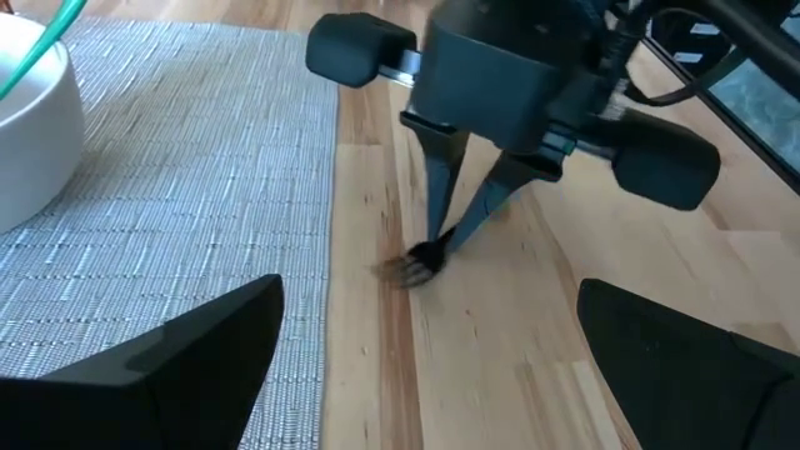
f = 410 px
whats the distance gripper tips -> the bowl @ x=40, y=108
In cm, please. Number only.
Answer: 20.0
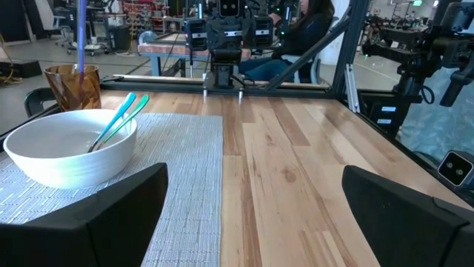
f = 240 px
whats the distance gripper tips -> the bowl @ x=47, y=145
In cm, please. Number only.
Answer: 40.1
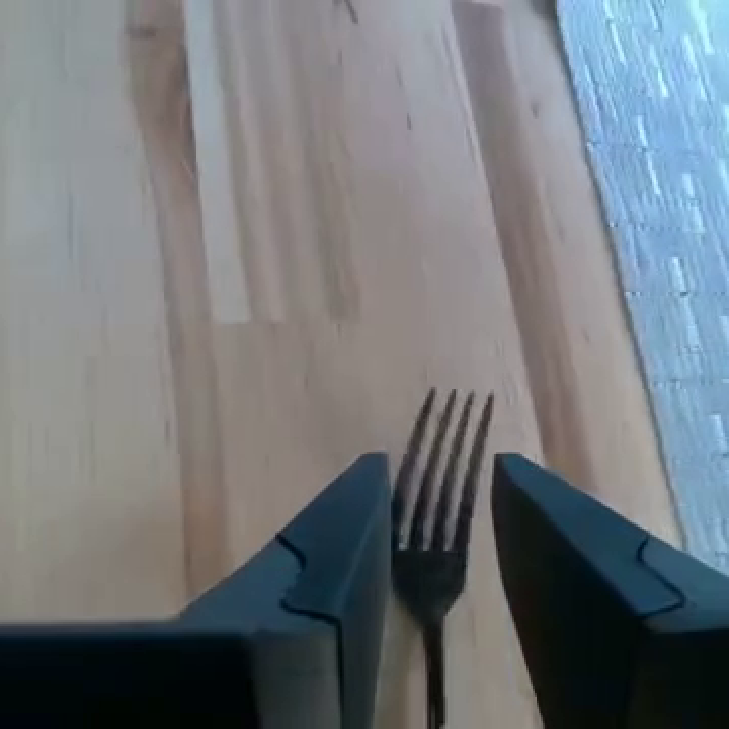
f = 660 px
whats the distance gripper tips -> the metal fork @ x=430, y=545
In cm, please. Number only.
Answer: 5.7
